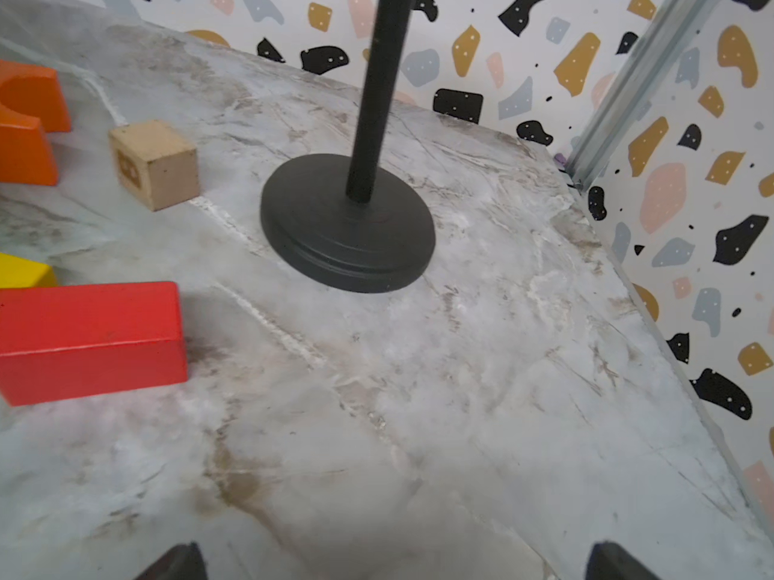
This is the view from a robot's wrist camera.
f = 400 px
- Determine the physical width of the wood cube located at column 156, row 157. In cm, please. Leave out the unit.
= 4.3
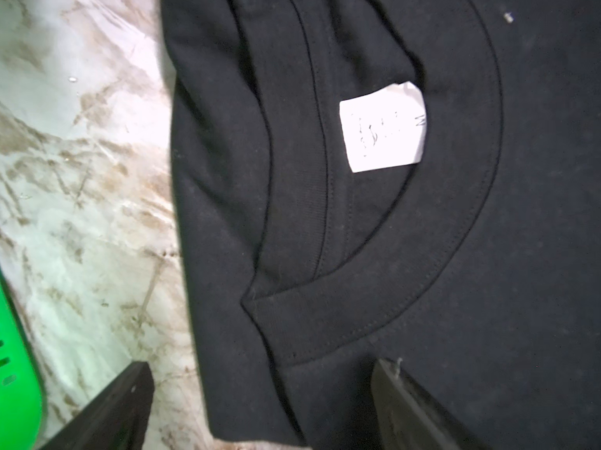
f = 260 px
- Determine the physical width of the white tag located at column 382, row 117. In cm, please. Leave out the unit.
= 3.2
